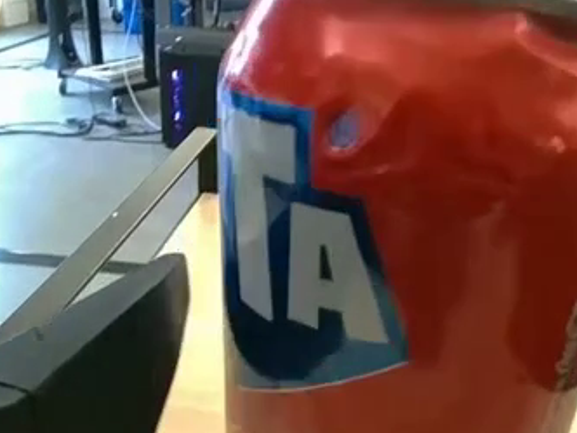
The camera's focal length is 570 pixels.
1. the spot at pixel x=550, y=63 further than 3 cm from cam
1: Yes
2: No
1: Yes
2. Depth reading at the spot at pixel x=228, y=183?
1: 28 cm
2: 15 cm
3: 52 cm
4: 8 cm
4: 8 cm
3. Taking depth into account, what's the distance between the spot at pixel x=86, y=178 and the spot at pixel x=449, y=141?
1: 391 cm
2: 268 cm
2: 268 cm
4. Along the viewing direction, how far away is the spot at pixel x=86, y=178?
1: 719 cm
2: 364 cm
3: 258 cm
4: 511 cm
3: 258 cm
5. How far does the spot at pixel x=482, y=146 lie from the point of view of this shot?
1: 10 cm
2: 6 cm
2: 6 cm
